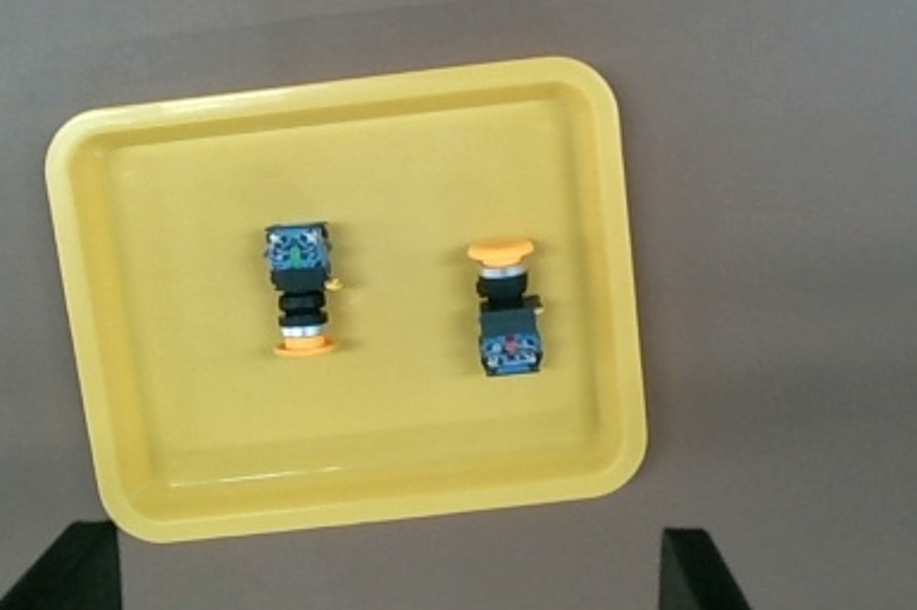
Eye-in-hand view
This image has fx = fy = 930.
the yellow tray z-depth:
58.4 centimetres
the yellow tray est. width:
33.4 centimetres
